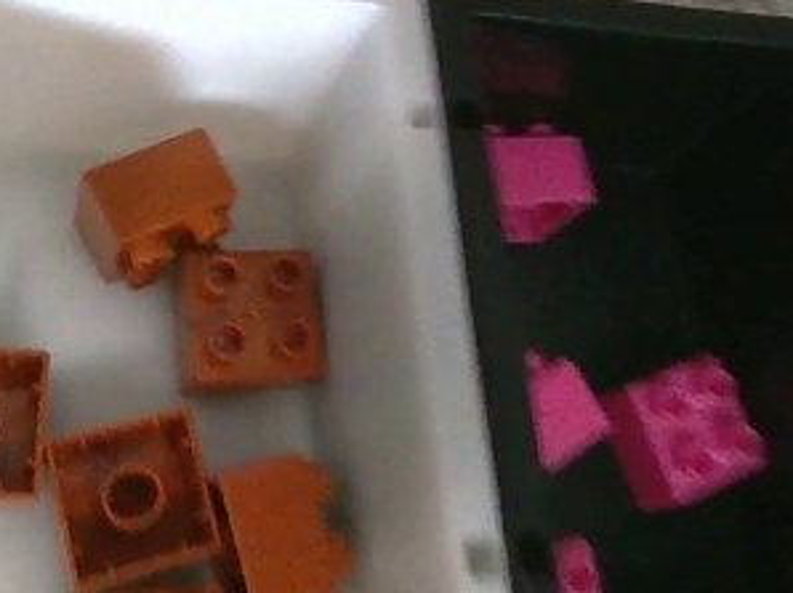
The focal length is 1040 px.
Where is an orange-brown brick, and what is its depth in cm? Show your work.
Position in the image: (251, 328)
Opposite edges: (180, 325), (321, 311)
Apparent size = sqrt((321 - 180)**2 + (325 - 311)**2) = 142 px
Real size ~ 3.4 cm
Depth = focal length * real size / apparent size = 1040 * 3.4 / 142 = 24.9 cm
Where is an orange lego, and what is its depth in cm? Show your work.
Position in the image: (150, 203)
Opposite edges: (84, 243), (226, 172)
Apparent size = sqrt((226 - 84)**2 + (243 - 172)**2) = 159 px
Real size ~ 3.9 cm
Depth = focal length * real size / apparent size = 1040 * 3.9 / 159 = 25.5 cm
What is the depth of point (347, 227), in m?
0.243
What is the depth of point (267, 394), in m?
0.261
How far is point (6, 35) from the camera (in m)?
0.213
